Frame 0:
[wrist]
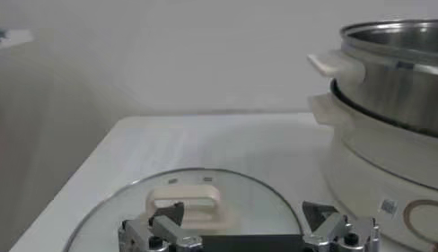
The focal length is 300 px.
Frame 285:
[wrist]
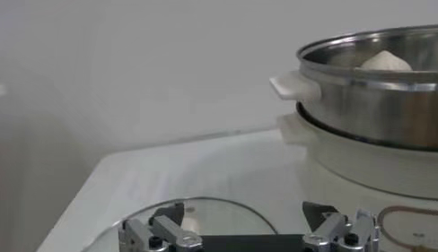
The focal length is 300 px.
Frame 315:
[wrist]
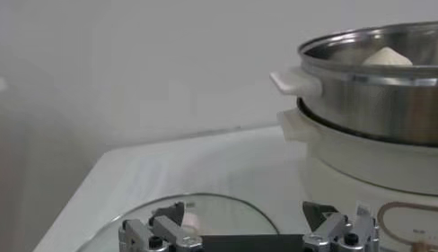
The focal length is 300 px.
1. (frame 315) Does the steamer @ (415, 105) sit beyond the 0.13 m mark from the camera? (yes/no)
yes
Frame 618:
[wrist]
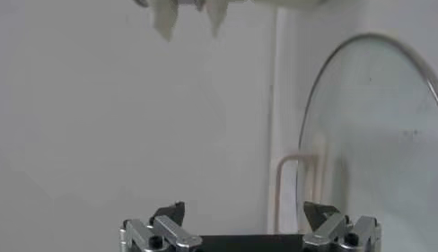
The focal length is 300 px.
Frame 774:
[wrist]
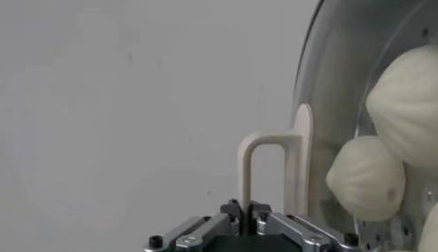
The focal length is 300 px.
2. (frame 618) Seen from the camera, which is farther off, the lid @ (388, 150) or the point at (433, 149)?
the lid @ (388, 150)
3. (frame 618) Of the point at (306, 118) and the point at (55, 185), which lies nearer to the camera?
the point at (306, 118)
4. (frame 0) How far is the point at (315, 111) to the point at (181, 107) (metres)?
about 0.402 m
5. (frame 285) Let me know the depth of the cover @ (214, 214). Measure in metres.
about 0.442 m
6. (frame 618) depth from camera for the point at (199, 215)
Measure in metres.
about 0.675 m
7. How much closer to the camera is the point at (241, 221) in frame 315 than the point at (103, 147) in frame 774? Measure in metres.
0.099 m
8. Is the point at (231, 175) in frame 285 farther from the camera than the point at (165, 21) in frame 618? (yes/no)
yes
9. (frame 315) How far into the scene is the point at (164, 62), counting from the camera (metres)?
about 0.660 m
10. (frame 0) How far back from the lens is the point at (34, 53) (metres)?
about 0.681 m
